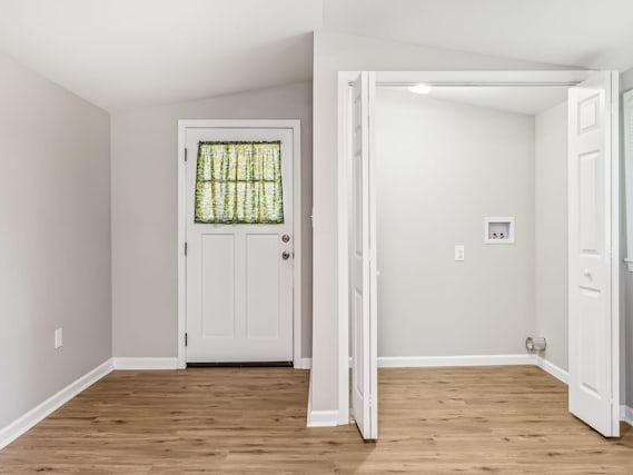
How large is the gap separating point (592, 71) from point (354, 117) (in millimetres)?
1458

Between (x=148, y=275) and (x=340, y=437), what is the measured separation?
7.34ft

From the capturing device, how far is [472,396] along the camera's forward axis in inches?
136

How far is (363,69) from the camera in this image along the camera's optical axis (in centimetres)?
298

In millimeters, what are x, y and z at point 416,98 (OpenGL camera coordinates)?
(861, 1194, -4251)

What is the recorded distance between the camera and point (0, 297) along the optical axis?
2.73 m

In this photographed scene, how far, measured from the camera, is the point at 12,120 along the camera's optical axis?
282 centimetres

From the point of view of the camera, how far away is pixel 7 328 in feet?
9.13

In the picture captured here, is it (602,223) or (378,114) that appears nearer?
(602,223)

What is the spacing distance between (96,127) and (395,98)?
243 cm

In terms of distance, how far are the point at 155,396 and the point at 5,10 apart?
8.10ft

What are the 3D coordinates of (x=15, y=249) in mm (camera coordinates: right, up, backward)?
(-1687, -68, -2838)

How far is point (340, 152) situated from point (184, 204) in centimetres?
178

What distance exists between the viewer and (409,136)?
14.0 feet

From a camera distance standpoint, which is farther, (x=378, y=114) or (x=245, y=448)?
(x=378, y=114)

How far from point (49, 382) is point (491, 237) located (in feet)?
11.5

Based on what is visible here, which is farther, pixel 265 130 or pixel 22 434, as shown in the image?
pixel 265 130

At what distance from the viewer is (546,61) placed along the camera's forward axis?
2.95 m

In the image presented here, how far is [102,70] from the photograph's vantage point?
127 inches

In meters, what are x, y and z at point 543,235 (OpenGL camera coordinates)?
(1.90, 0.02, -4.11)

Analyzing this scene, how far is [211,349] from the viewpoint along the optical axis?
423 cm
